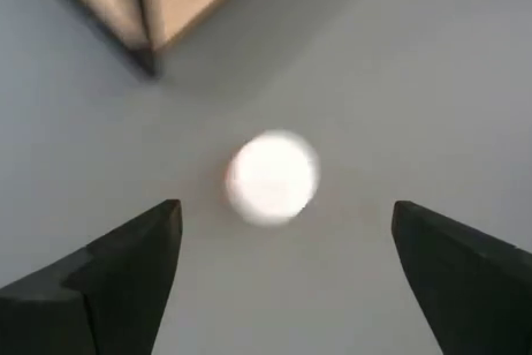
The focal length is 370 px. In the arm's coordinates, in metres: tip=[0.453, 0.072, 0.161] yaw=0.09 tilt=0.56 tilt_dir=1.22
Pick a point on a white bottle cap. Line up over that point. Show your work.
White bottle cap: pixel (274, 178)
Spot straight below the gripper: (215, 212)
Gap right in the picture ≈ 0.020 m
Gap up in the picture ≈ 0.018 m
Picture right, in the arm's axes = (cos(yaw), sin(yaw)) = (cos(0.09), sin(0.09)) = (0.996, 0.090)
Picture up, in the arm's axes = (-sin(yaw), cos(yaw)) = (-0.090, 0.996)
Move = gap right × picture right + gap up × picture up = 0.020 × (0.996, 0.090) + 0.018 × (-0.090, 0.996) = (0.018, 0.020) m
Target = tip + move = (0.453, 0.072) + (0.018, 0.020) = (0.471, 0.092) m
Distance to move = √(0.018² + 0.020²) = 0.027 m
Lined up before the move (within 0.02 m)? 0.027 ≥ 0.02, so no
